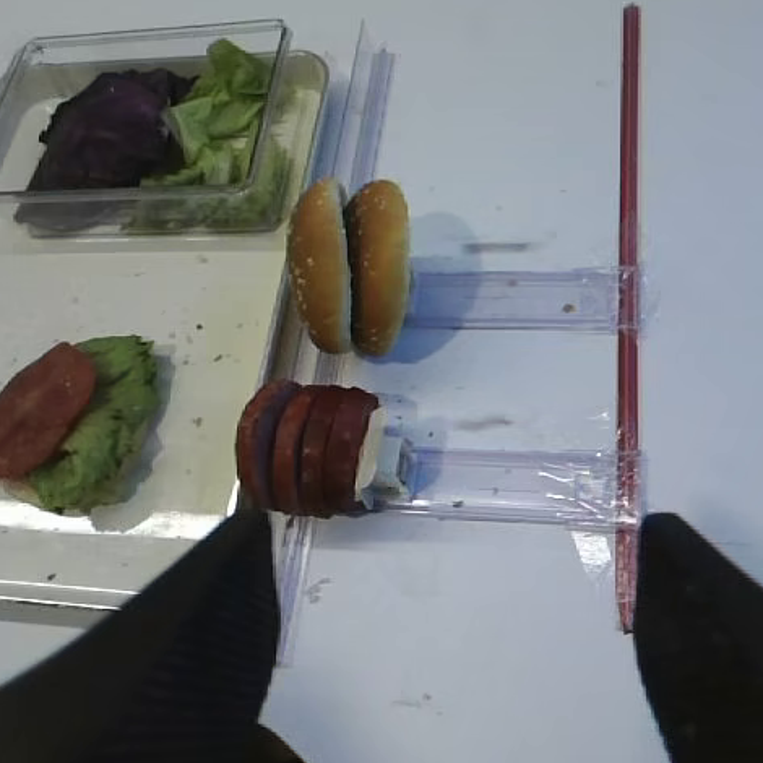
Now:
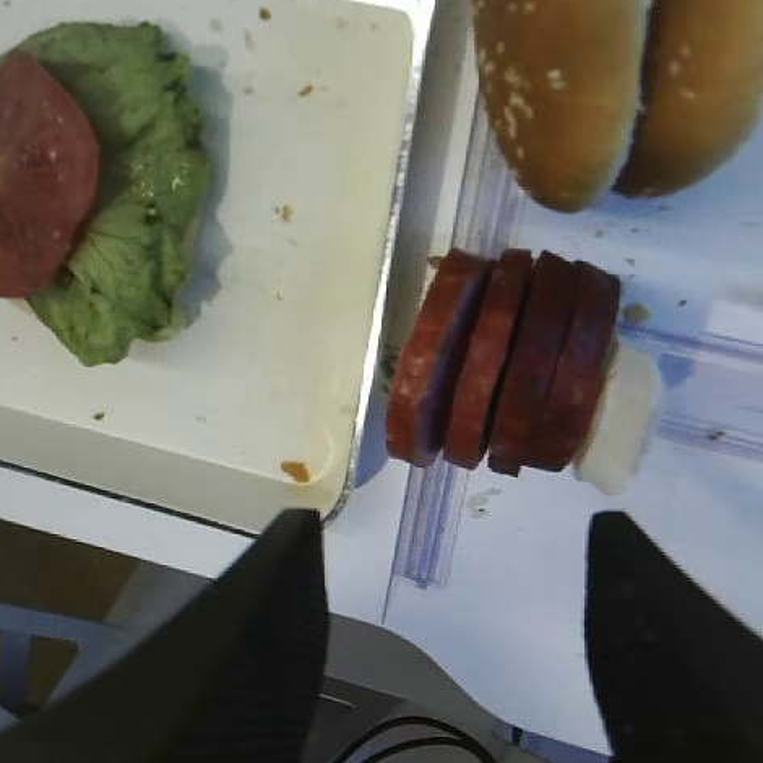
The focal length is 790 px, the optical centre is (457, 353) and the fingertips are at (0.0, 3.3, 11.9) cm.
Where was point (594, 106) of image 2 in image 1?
[326, 271]
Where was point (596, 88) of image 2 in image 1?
[326, 263]
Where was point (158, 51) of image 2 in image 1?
[137, 341]
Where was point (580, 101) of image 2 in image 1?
[320, 269]
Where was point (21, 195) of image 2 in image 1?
[42, 409]
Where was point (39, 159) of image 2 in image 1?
[59, 387]
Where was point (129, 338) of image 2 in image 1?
[89, 482]
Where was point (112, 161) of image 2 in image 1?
[101, 389]
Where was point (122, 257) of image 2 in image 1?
[95, 435]
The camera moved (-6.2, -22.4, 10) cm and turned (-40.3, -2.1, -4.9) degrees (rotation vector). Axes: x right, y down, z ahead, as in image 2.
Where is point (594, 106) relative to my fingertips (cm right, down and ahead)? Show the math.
Same point in image 1: (326, 271)
Lens distortion: small
Without the rotation = (326, 271) rotated by (40.3, 2.1, 4.9) degrees = (348, -485)
Disparity in y = -485 − 106 = -591 px
Pixels from centre = -485 − 353 = -838 px
Depth = (focal length × move down − pixels from centre × move ahead) ÷ disparity = (790 × (-22.4) − (-838) × 10) ÷ (-591) = (-17696 − (-8380)) ÷ (-591) = -9316 ÷ (-591) = 15.8 cm
Right of the camera = (x − centre x) × depth ÷ focal length = (594 − 457) × 15.8 ÷ 790 = 2.7 cm
Down from the camera = (y − centre y) × depth ÷ focal length = (106 − 353) × 15.8 ÷ 790 = -4.9 cm
Offset = (right, down, depth) − fingertips = (2.7, -4.9, 15.8) − (0.0, 3.3, 11.9) = (2.7, -8.2, 3.9) cm
Between the fingers? no
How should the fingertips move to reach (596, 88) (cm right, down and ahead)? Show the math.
Same point in image 1: (326, 263)
Lens distortion: small
Without the rotation = (326, 263) rotated by (40.3, 2.1, 4.9) degrees = (348, -502)
Disparity in y = -502 − 88 = -590 px
Pixels from centre = -502 − 353 = -855 px
Depth = (focal length × move down − pixels from centre × move ahead) ÷ disparity = (790 × (-22.4) − (-855) × 10) ÷ (-590) = (-17696 − (-8550)) ÷ (-590) = -9146 ÷ (-590) = 15.5 cm
Right of the camera = (x − centre x) × depth ÷ focal length = (596 − 457) × 15.5 ÷ 790 = 2.7 cm
Down from the camera = (y − centre y) × depth ÷ focal length = (88 − 353) × 15.5 ÷ 790 = -5.2 cm
Offset = (right, down, depth) − fingertips = (2.7, -5.2, 15.5) − (0.0, 3.3, 11.9) = (2.7, -8.5, 3.6) cm
Between the fingers? no
